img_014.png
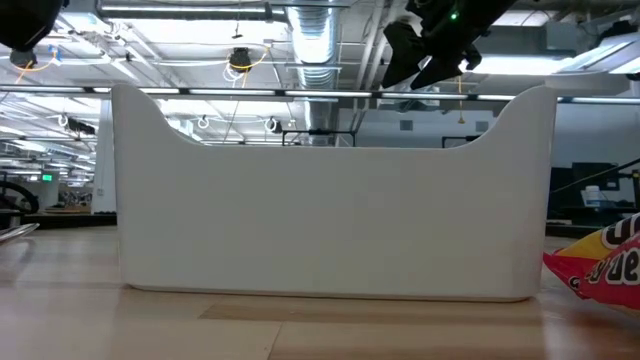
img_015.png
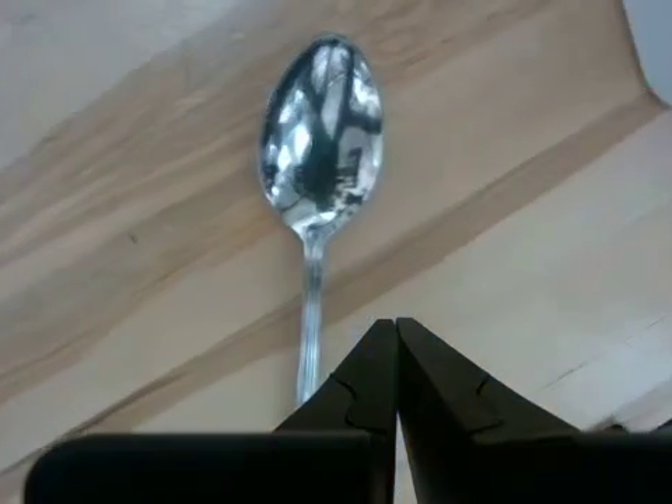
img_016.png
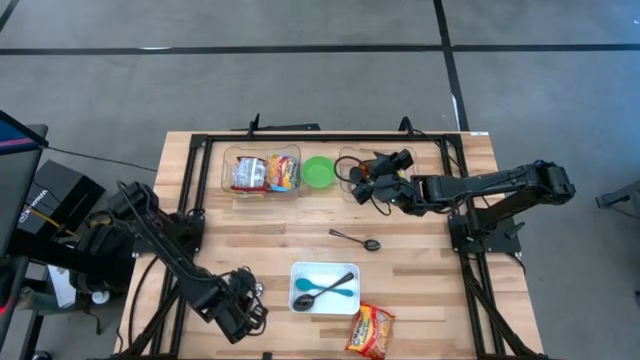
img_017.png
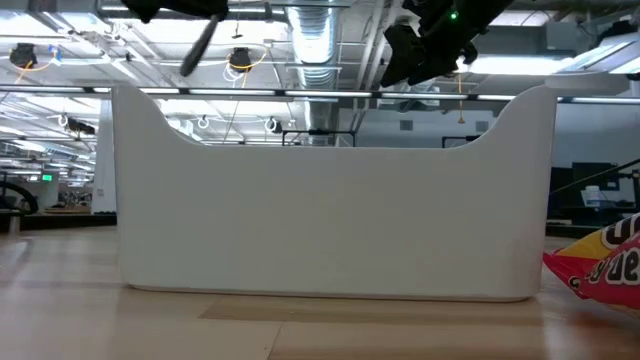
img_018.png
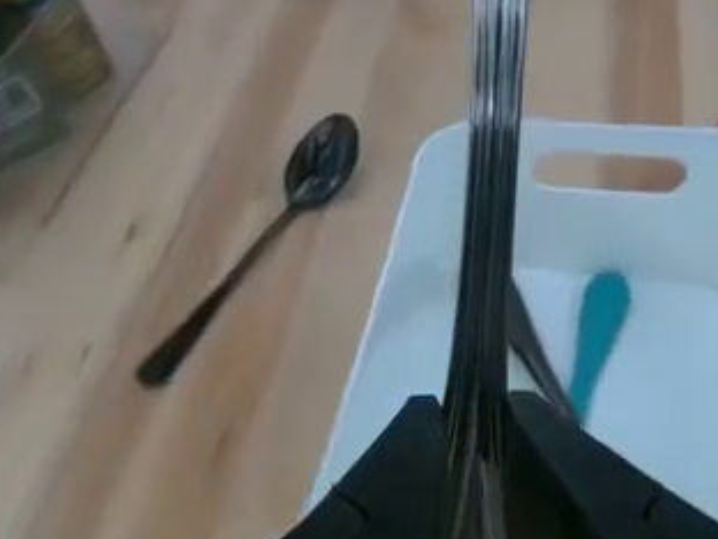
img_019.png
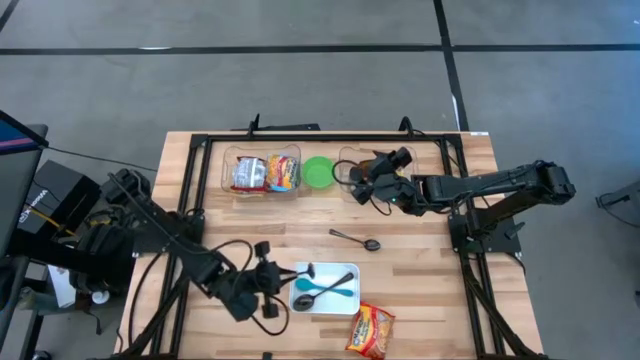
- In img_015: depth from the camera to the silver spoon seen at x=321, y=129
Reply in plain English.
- Measured from the camera, the silver spoon seen at x=321, y=129 is 14 cm away.
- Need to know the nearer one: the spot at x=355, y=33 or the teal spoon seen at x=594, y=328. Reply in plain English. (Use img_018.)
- Depth-wise, of the spot at x=355, y=33 and the teal spoon seen at x=594, y=328, the nearer is the teal spoon seen at x=594, y=328.
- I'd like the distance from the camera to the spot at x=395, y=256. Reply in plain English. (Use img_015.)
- Measured from the camera, the spot at x=395, y=256 is 17 cm away.
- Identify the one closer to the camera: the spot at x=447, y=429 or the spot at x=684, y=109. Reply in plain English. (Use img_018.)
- Comparing how far the spot at x=447, y=429 and the spot at x=684, y=109 are from the camera, the nearer is the spot at x=447, y=429.
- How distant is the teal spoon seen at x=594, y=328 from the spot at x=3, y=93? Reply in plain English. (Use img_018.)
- A string stretched from the spot at x=3, y=93 to the teal spoon seen at x=594, y=328 would measure 34 cm.
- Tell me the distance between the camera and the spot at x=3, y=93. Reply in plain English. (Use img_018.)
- Relative to the camera, the spot at x=3, y=93 sits at a depth of 43 cm.
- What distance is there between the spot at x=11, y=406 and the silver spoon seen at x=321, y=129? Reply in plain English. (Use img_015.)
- Measured point to point, the spot at x=11, y=406 and the silver spoon seen at x=321, y=129 are 15 cm apart.
